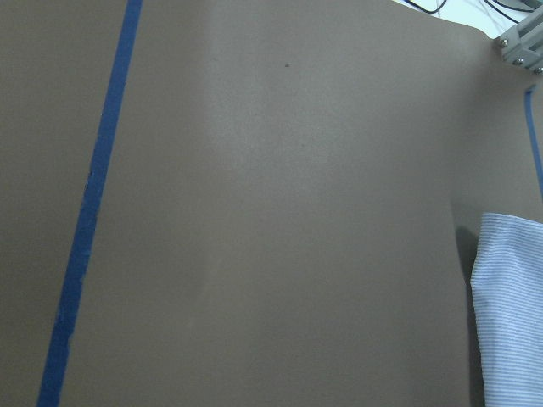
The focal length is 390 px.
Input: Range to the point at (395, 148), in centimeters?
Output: 32.9 centimeters.
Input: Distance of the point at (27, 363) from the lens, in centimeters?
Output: 19.5 centimeters.
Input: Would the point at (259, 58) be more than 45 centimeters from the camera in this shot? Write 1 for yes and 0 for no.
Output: 0
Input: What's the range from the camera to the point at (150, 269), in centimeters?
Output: 23.0 centimeters.
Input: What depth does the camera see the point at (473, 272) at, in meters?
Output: 0.314 meters.
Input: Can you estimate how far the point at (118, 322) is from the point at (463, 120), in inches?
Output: 13.3 inches.
